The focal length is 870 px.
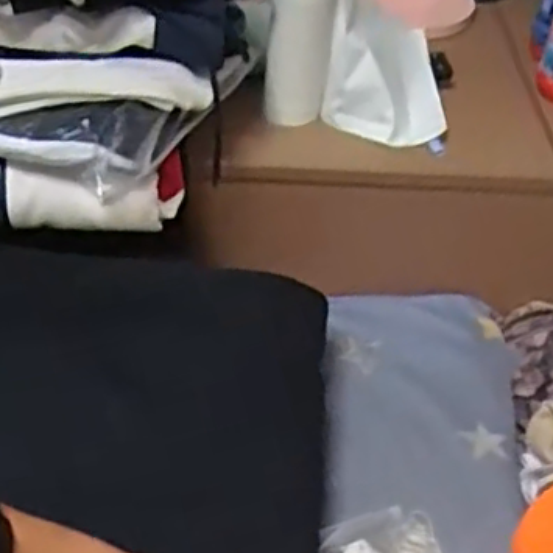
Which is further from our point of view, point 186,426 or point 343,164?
point 343,164

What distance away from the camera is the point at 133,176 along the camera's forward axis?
0.734 metres

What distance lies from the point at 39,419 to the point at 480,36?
70.9cm

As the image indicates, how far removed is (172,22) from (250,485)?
390 mm

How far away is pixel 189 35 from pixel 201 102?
0.187ft

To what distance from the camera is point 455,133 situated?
35.90 inches

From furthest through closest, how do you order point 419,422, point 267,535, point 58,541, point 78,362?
point 419,422
point 78,362
point 267,535
point 58,541

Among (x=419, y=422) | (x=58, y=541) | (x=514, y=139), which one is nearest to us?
(x=58, y=541)

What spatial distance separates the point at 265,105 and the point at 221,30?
199 mm

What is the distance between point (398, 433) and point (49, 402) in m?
0.335

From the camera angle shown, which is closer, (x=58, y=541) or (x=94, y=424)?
(x=58, y=541)

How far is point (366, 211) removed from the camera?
2.906 feet

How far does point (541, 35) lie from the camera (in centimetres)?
98.3

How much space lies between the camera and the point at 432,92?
2.911 ft

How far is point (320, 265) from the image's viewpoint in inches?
36.99

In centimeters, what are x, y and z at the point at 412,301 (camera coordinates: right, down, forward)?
(14.8, 2.8, 96.0)

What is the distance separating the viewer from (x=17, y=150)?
734 millimetres

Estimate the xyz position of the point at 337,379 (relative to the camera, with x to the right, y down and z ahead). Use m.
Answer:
(0.062, 0.105, 0.888)

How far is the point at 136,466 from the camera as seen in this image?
64.5cm

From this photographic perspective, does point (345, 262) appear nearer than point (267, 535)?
No

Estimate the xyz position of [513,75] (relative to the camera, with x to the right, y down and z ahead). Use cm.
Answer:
(27.7, -23.5, 104.1)

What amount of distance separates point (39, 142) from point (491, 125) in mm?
478

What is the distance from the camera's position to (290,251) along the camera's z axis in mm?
923
